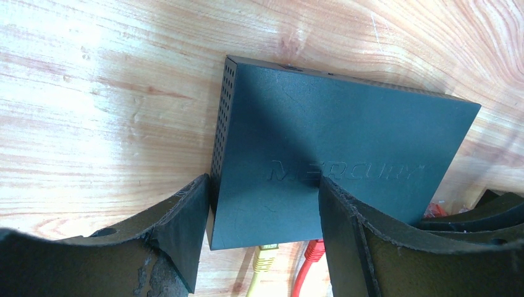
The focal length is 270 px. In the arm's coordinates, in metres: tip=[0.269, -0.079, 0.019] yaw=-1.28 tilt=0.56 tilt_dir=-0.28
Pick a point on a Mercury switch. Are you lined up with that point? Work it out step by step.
Mercury switch: pixel (346, 130)
Going straight down, the gripper lands at: (264, 182)
Gap right in the picture ~ 0.040 m
Gap up in the picture ~ 0.031 m
Picture right, in the arm's axes = (cos(yaw), sin(yaw)) = (cos(-1.28), sin(-1.28)) = (0.287, -0.958)
Picture up, in the arm's axes = (-sin(yaw), cos(yaw)) = (0.958, 0.287)
Move = gap right * picture right + gap up * picture up = 0.040 * (0.287, -0.958) + 0.031 * (0.958, 0.287) = (0.041, -0.029) m
Goal = tip + move = (0.269, -0.079) + (0.041, -0.029) = (0.310, -0.108) m
Length of the move = sqrt(0.041**2 + (-0.029)**2) = 0.050 m
Lined up (within 0.02 m)? 0.050 >= 0.02, so no
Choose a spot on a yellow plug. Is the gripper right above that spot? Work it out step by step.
Yellow plug: pixel (266, 257)
Going straight down, the gripper lands at: (264, 182)
Gap right in the picture ~ 0.002 m
Gap up in the picture ~ -0.056 m
Picture right, in the arm's axes = (cos(yaw), sin(yaw)) = (cos(-1.28), sin(-1.28)) = (0.287, -0.958)
Picture up, in the arm's axes = (-sin(yaw), cos(yaw)) = (0.958, 0.287)
Move = gap right * picture right + gap up * picture up = 0.002 * (0.287, -0.958) + (-0.056) * (0.958, 0.287) = (-0.053, -0.018) m
Goal = tip + move = (0.269, -0.079) + (-0.053, -0.018) = (0.216, -0.097) m
Length of the move = sqrt((-0.053)**2 + (-0.018)**2) = 0.056 m
Lined up (within 0.02 m)? 0.056 >= 0.02, so no
